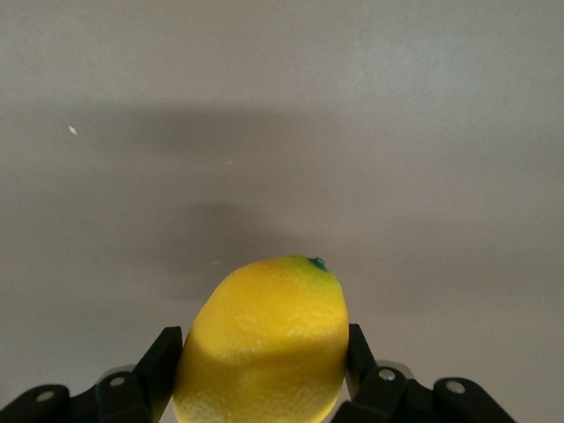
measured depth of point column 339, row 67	0.23 meters.
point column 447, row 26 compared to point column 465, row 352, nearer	Point column 447, row 26.
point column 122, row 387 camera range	0.11 meters.
